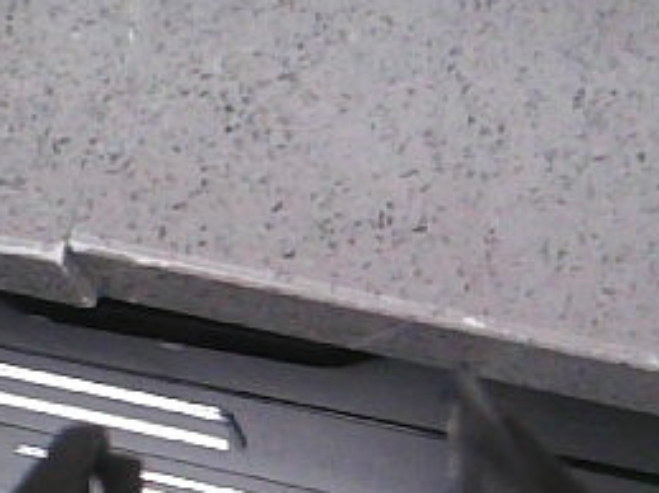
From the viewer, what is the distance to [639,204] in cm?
29.2

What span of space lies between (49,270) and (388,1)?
0.107 m

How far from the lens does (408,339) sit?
300mm

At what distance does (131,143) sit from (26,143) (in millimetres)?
26

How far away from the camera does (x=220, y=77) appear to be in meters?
0.307

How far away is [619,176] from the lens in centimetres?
29.5

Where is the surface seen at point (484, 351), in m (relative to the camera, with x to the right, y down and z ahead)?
(0.036, 0.024, 0.294)

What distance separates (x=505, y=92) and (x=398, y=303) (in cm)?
5.9

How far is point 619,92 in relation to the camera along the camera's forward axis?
0.302 meters

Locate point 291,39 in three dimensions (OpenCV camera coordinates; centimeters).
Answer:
(-0.9, -5.2, 31.0)

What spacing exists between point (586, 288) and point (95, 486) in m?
0.202

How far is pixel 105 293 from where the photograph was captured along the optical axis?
0.324 m

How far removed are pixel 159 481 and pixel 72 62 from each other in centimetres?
50.7

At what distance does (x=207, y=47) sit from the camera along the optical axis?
0.310 meters

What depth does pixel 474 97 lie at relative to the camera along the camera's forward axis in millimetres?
303

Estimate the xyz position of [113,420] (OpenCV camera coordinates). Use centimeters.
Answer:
(-10.5, 8.4, 60.8)

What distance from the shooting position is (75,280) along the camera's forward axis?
1.008ft

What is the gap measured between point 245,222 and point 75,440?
0.190m
